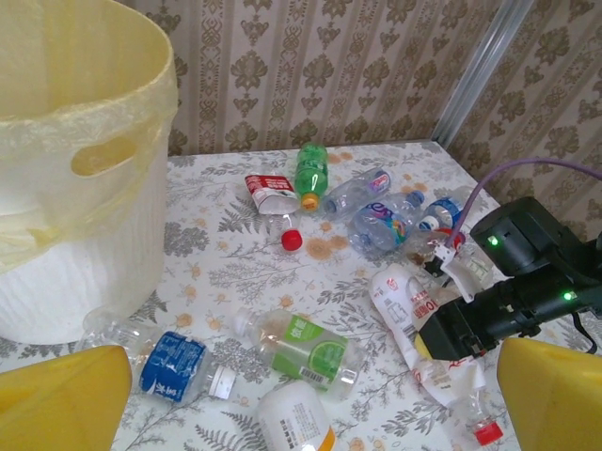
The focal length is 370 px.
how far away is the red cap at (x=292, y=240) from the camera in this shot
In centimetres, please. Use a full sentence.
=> From the viewpoint of this photo, the red cap at (x=292, y=240) is 55.6 cm away.
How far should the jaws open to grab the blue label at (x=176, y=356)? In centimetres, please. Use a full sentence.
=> Edge to edge, the blue label at (x=176, y=356) spans 4.8 cm.
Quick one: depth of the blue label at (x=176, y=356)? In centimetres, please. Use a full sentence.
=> Measured from the camera, the blue label at (x=176, y=356) is 37.2 cm away.
